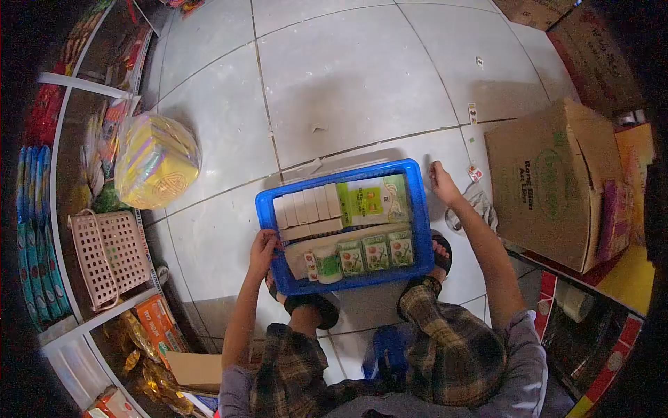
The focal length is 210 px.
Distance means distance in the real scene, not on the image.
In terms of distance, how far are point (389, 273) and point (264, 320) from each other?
1.358 ft

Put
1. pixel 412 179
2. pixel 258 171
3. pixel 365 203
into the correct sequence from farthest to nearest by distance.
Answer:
pixel 258 171 → pixel 365 203 → pixel 412 179

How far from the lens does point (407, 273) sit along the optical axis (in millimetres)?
473

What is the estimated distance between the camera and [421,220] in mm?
438

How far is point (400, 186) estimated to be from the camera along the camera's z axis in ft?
1.48

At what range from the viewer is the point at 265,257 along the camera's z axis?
0.42 metres

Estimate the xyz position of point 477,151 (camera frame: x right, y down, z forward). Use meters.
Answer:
(0.383, -0.167, 0.473)

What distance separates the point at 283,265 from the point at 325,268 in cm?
10.8

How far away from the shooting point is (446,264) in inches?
18.81

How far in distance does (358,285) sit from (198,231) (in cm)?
53.3

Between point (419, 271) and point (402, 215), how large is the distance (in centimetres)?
14.0

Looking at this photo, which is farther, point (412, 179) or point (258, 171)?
point (258, 171)

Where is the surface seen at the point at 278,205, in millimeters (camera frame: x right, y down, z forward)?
(-141, -17, 499)

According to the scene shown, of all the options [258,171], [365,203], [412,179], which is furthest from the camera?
[258,171]

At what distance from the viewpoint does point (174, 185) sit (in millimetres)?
498

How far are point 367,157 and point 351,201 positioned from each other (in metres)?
0.12

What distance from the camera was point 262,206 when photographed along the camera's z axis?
18.80 inches

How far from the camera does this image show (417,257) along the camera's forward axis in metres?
0.46

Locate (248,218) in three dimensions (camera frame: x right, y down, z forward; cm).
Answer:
(-25.4, 1.9, 57.3)

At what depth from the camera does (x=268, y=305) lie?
586 mm

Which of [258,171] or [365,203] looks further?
[258,171]

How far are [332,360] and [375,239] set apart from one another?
45.8 cm
